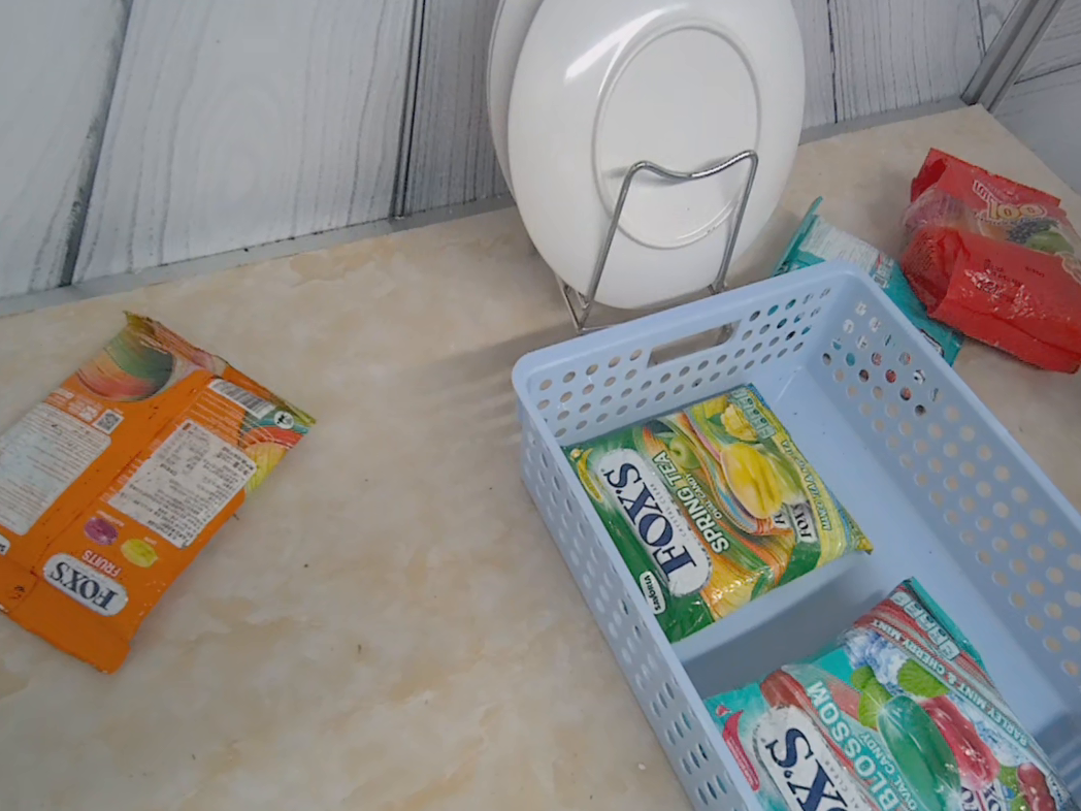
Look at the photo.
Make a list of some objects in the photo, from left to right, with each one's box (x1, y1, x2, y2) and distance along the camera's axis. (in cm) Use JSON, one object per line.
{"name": "colorful candy bag", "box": [565, 386, 872, 642], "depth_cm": 40.5}
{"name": "colorful candy bag", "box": [774, 197, 961, 365], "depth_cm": 54.1}

